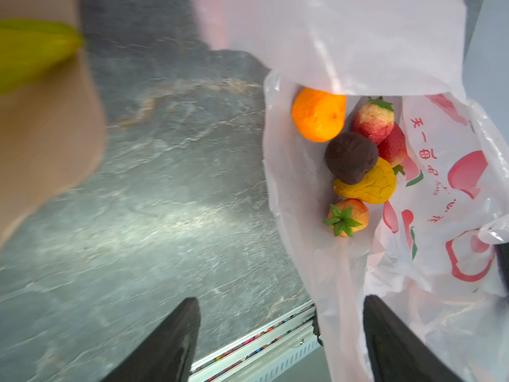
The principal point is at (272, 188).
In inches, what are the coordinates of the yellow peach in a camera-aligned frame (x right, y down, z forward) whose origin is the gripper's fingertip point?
(5.1, -2.1, 7.7)

